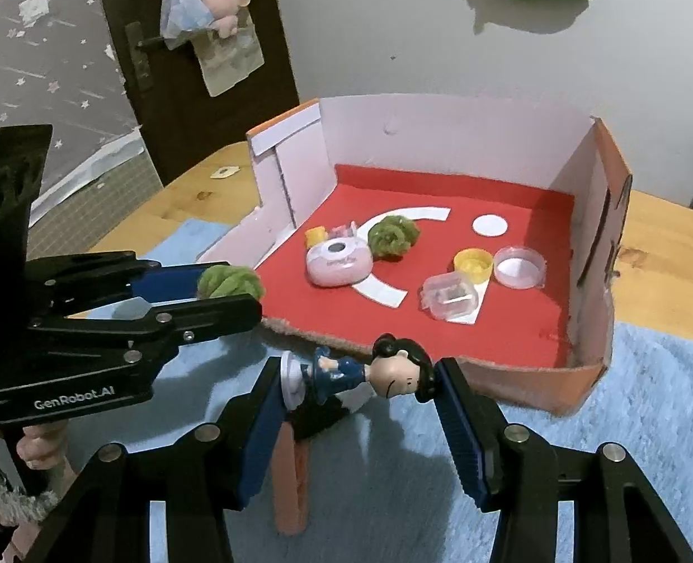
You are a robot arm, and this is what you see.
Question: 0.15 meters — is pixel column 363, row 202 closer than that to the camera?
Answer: no

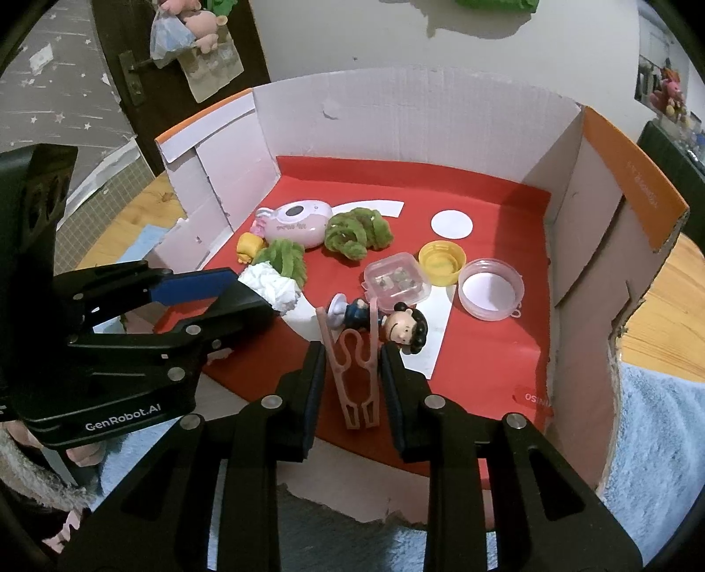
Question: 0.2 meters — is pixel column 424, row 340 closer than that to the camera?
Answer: yes

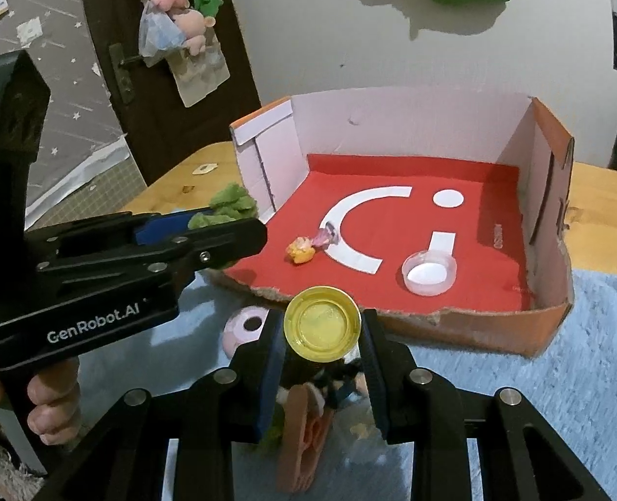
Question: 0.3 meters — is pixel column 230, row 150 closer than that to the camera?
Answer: no

